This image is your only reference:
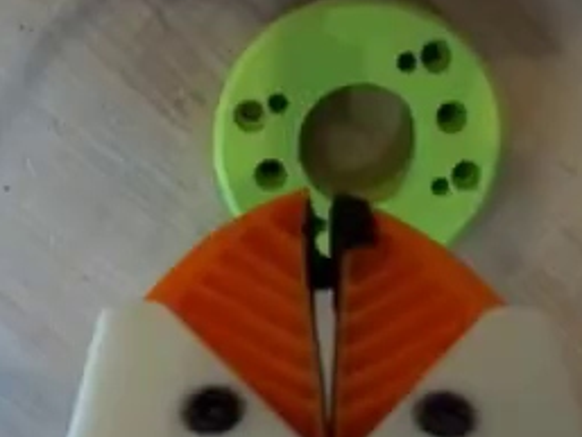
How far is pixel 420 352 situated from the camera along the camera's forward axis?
0.17m

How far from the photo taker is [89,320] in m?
0.28

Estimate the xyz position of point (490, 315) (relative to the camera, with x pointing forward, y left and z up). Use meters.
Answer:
(0.171, -0.041, -0.020)

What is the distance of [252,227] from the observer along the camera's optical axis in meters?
0.19

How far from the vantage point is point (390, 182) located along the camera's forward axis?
26.0 centimetres

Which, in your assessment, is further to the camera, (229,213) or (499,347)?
(229,213)

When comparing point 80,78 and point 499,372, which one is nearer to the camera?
point 499,372

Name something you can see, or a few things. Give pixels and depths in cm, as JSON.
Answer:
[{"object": "yellow-green disc", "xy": [356, 139], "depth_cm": 26.6}, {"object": "screw", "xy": [352, 223], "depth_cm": 19.2}]

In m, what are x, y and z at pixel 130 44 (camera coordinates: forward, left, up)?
(0.260, 0.050, 0.055)

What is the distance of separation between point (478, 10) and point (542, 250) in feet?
0.28

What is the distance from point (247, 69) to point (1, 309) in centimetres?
11.7

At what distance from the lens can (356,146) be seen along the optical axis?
267 millimetres

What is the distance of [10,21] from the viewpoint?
0.841 feet

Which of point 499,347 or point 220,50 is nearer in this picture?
point 499,347

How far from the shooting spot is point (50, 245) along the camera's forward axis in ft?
0.90

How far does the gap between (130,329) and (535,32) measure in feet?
0.56

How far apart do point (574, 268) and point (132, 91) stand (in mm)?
160

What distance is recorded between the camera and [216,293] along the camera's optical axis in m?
0.18
